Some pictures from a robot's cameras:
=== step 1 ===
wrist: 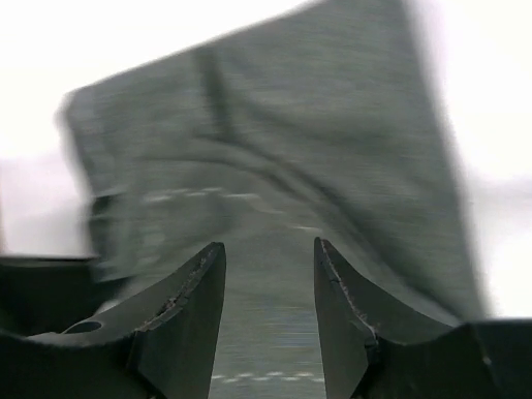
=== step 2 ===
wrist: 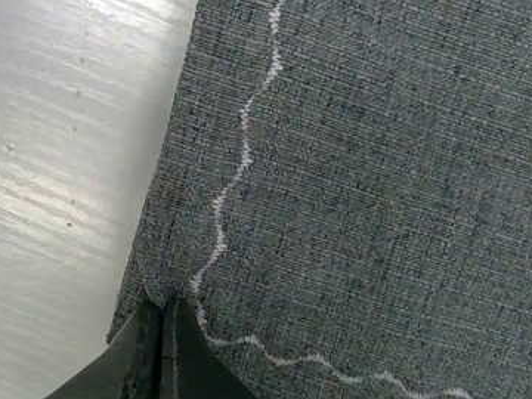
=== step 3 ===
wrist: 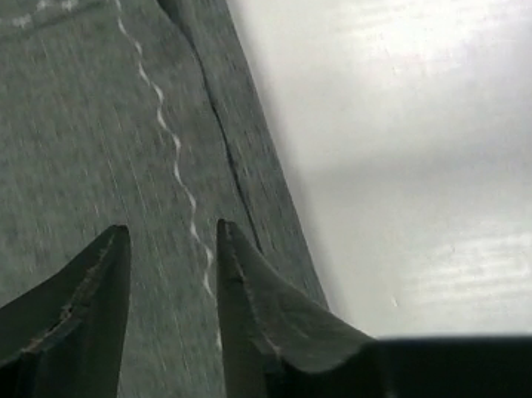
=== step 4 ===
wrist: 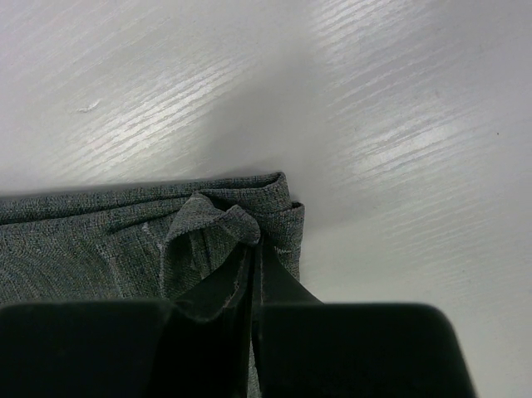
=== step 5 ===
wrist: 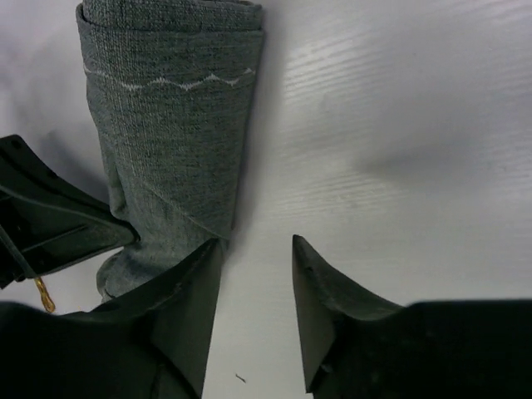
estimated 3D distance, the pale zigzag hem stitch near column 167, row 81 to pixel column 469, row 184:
15.5 centimetres
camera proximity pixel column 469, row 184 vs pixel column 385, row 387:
pixel column 385, row 387
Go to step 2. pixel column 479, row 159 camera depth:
15.8 centimetres
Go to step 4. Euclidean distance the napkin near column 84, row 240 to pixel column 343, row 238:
12.1 centimetres
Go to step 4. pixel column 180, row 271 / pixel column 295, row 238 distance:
5.7 centimetres
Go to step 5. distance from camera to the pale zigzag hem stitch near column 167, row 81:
15.4 centimetres
